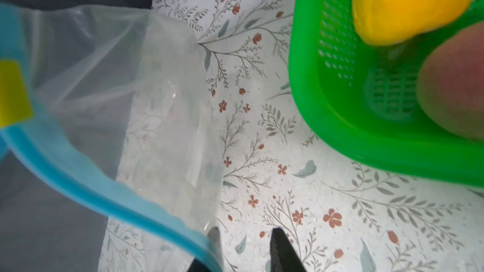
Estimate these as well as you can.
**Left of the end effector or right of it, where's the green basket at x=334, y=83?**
From what I can see, right.

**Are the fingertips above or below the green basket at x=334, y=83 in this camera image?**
In the camera image, the fingertips are below the green basket at x=334, y=83.

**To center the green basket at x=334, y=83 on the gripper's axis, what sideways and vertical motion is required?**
It's 6.7 cm right and 4.6 cm up.

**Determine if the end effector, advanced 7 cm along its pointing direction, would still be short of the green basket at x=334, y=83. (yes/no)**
Yes.

